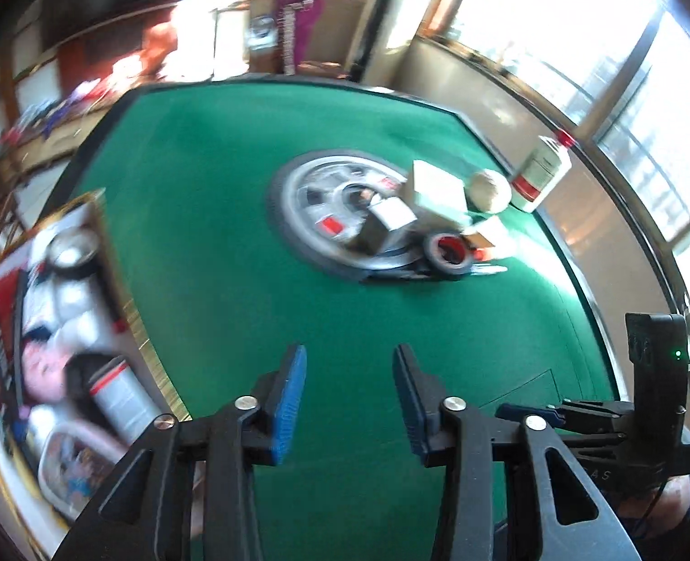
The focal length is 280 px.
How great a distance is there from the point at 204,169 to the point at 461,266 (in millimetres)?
332

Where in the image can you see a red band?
(526, 188)

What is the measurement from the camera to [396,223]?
0.26 m

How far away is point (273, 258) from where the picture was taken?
265mm

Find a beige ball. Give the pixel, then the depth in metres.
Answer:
[490, 191], 0.361 metres

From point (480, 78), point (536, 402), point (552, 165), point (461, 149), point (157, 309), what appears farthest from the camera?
point (480, 78)

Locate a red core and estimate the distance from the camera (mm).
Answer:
[447,255], 293 mm

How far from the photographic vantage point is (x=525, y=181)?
414 mm

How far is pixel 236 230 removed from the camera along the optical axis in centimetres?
27.2

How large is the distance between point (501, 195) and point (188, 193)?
0.43m

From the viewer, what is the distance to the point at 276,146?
362 millimetres

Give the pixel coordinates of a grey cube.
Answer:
(388, 222)

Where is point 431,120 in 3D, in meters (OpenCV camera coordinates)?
(0.206, -0.386, 0.571)

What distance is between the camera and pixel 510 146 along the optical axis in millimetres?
1135

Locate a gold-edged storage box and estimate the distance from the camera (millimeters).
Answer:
(124,306), 184 millimeters

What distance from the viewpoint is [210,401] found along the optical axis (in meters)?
0.18

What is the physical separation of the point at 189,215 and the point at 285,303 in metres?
0.15

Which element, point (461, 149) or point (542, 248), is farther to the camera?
point (461, 149)

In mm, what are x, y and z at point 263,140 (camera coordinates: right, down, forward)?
(-119, -205, 363)

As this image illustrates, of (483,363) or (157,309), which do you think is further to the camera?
(483,363)

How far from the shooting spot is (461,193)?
0.34 meters

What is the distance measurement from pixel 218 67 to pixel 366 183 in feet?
3.15
